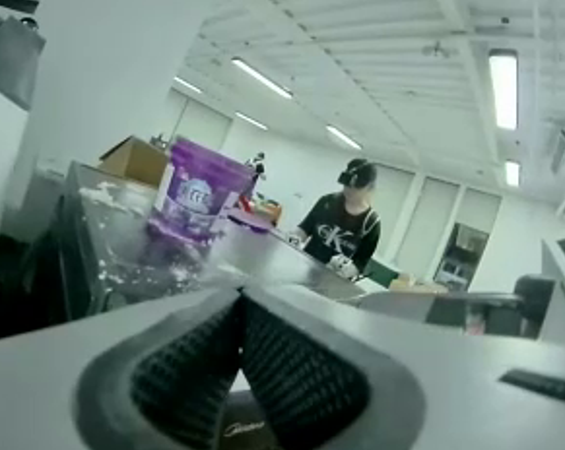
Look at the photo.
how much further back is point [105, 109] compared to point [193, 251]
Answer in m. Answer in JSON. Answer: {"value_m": 0.817}
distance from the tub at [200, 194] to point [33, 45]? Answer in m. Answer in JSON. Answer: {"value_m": 0.370}
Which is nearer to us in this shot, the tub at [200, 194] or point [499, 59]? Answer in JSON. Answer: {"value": "tub at [200, 194]"}
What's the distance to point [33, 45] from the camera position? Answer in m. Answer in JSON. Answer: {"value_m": 0.289}
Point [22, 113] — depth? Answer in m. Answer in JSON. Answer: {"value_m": 0.285}
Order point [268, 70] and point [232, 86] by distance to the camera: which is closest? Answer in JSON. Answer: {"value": "point [268, 70]"}
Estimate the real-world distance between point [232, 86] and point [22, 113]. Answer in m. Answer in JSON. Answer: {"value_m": 4.870}
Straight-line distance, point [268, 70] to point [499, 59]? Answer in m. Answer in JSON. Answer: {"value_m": 3.233}
